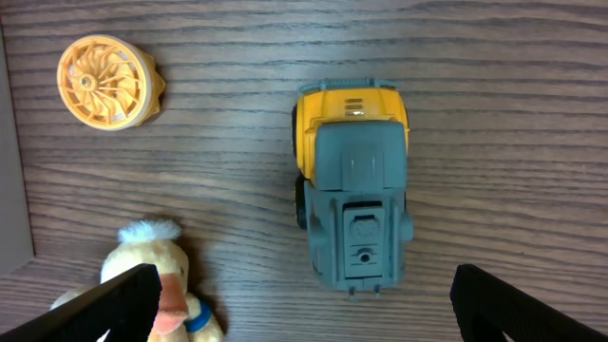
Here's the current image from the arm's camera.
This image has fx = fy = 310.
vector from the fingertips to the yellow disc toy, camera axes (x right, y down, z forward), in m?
[-0.106, -0.083, 0.075]
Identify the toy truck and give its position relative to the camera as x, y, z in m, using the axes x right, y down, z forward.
[0.023, -0.026, 0.146]
